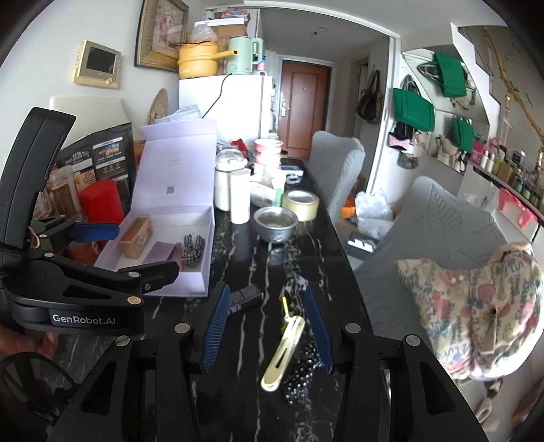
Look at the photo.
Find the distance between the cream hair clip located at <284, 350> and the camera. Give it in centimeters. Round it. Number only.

25

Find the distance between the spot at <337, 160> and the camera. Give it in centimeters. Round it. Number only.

74

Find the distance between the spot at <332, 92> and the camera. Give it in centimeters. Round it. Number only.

296

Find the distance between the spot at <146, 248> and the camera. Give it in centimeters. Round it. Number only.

42

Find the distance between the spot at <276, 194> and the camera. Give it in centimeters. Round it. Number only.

56

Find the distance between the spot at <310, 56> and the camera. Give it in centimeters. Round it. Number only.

261

